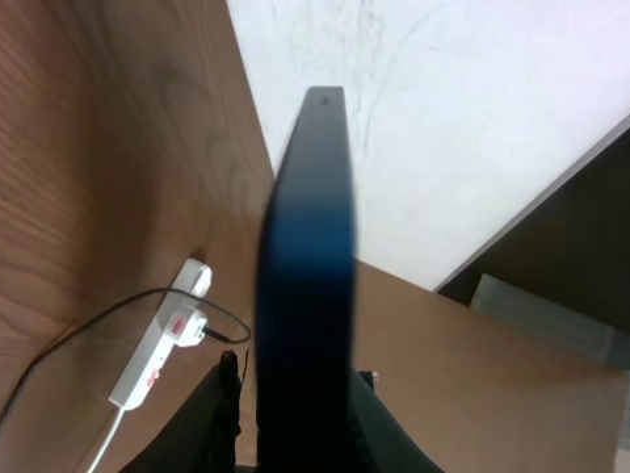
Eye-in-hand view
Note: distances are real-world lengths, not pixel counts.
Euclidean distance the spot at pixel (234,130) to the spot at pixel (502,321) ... 0.703 metres
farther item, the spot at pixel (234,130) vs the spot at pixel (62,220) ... the spot at pixel (234,130)
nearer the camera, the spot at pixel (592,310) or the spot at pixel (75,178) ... the spot at pixel (75,178)
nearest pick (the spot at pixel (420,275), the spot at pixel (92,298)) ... the spot at pixel (92,298)
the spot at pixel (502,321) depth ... 0.925 metres
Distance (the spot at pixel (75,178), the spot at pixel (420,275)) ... 0.714 metres
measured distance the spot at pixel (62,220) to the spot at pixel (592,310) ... 1.021 metres
